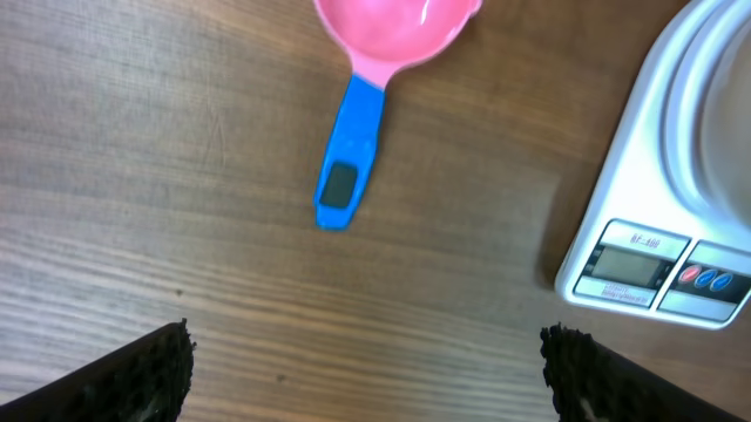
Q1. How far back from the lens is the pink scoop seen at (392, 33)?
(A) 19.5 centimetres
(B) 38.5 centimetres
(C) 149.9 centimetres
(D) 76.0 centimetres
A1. A

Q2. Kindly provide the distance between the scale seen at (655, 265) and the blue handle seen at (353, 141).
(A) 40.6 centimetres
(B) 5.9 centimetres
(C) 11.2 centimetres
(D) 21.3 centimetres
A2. D

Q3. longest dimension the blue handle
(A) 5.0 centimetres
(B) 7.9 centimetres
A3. B

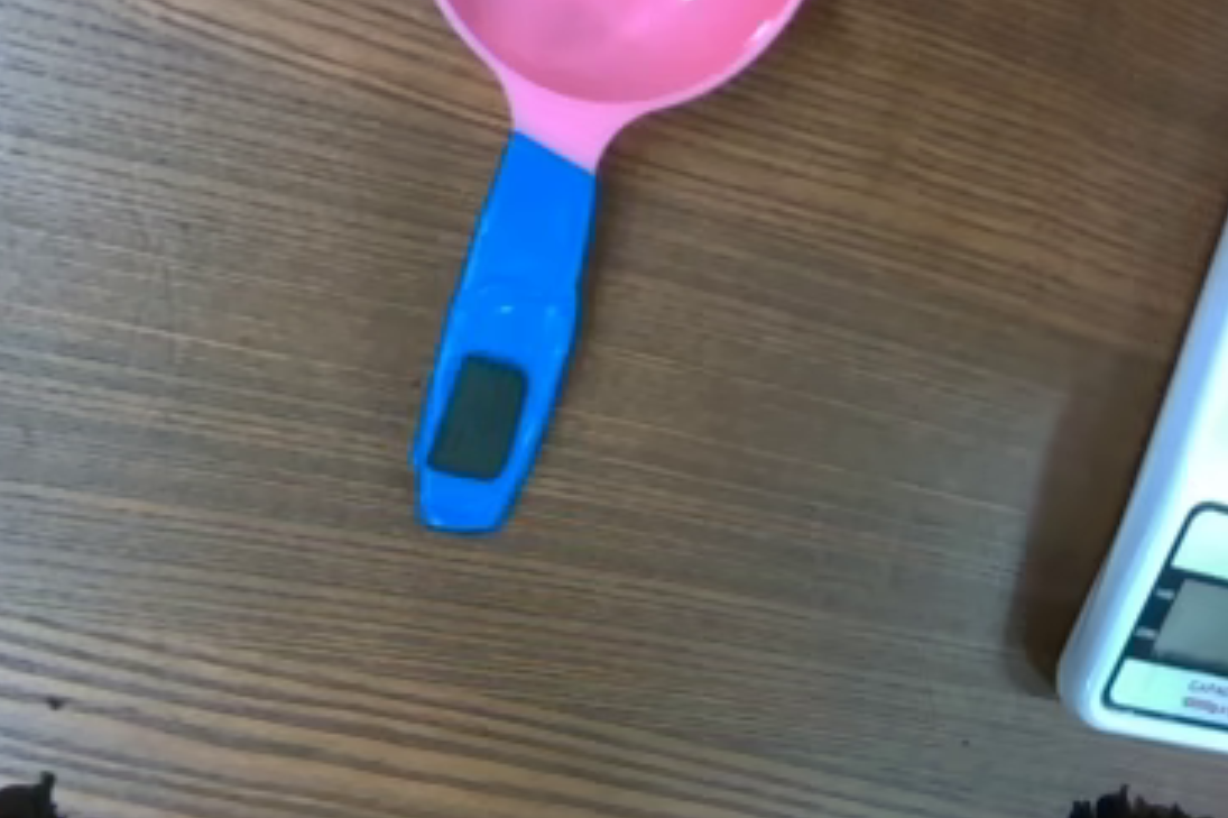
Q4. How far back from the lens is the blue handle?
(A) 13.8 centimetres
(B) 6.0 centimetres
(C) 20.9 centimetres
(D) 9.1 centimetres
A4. C

